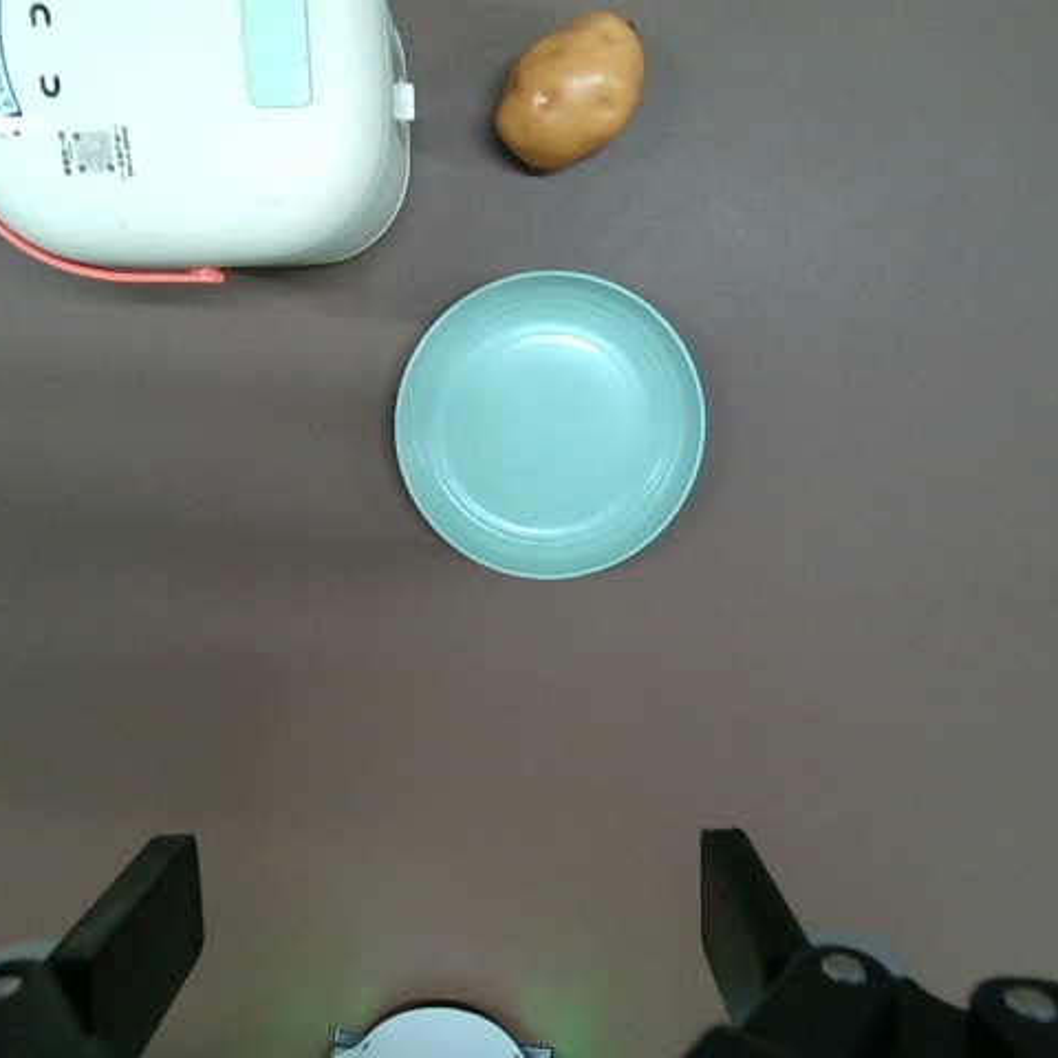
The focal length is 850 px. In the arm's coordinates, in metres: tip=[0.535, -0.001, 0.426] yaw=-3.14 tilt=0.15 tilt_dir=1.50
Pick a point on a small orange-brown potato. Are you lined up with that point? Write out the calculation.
Small orange-brown potato: pixel (574, 87)
Where the gripper would land: (506, 437)
Offset right in the image ≈ 0.041 m
Offset up in the image ≈ 0.200 m
Image right, in the arm's axes = (cos(yaw), sin(yaw)) = (cos(-3.14), sin(-3.14)) = (-1.000, -0.002)
Image up, in the arm's axes = (-sin(yaw), cos(yaw)) = (0.002, -1.000)
Move = offset right × image right + offset up × image up = 0.041 × (-1.000, -0.002) + 0.200 × (0.002, -1.000) = (-0.041, -0.200) m
Goal = tip + move = (0.535, -0.001) + (-0.041, -0.200) = (0.494, -0.201) m
Distance to move = √((-0.041)² + (-0.200)²) = 0.204 m
Lined up (within 0.02 m)? 0.204 ≥ 0.02, so no
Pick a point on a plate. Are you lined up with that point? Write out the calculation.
Plate: pixel (549, 408)
Where the gripper would land: (506, 437)
Offset right in the image ≈ 0.028 m
Offset up in the image ≈ 0.018 m
Image right, in the arm's axes = (cos(yaw), sin(yaw)) = (cos(-3.14), sin(-3.14)) = (-1.000, -0.002)
Image up, in the arm's axes = (-sin(yaw), cos(yaw)) = (0.002, -1.000)
Move = offset right × image right + offset up × image up = 0.028 × (-1.000, -0.002) + 0.018 × (0.002, -1.000) = (-0.028, -0.018) m
Goal = tip + move = (0.535, -0.001) + (-0.028, -0.018) = (0.507, -0.019) m
Distance to move = √((-0.028)² + (-0.018)²) = 0.033 m
Lined up (within 0.02 m)? 0.033 ≥ 0.02, so no
